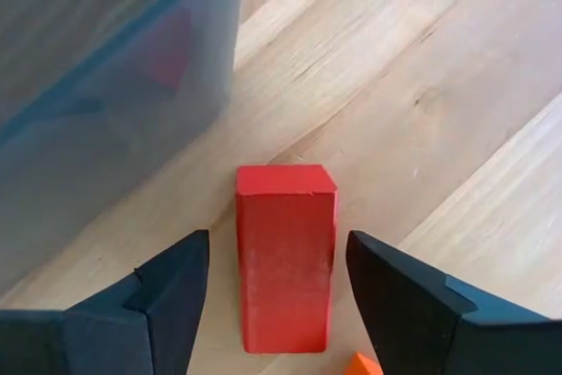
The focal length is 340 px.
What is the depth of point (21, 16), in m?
0.127
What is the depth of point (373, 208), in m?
0.121
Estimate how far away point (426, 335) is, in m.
0.065
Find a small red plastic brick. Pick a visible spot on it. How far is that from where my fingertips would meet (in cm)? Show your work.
Where the fingertips would meet: pixel (275, 249), depth ≈ 11.0 cm
Small red plastic brick: pixel (285, 255), depth ≈ 10.5 cm
Ahead = object depth - fingertip depth = 10.5 - 11.0 = -0.5 cm
Right of the fingertips ≈ 0.3 cm
Down from the fingertips ≈ 0.1 cm
Distance = sqrt(ahead^2 + right^2 + down^2) = sqrt((-0.5)^2 + 0.3^2 + 0.1^2) = 0.6 cm
